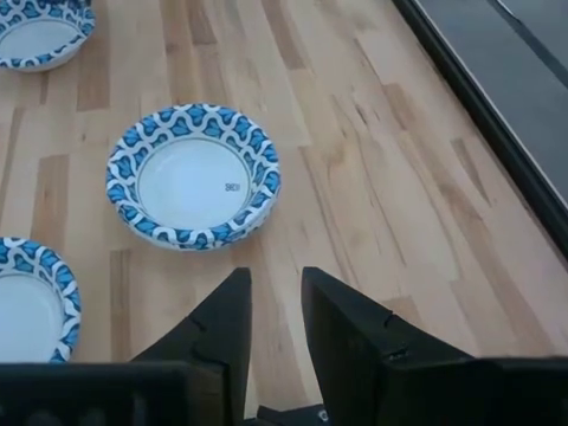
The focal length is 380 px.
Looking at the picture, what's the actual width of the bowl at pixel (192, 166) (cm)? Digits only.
18.1
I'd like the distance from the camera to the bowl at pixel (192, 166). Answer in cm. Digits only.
46.2
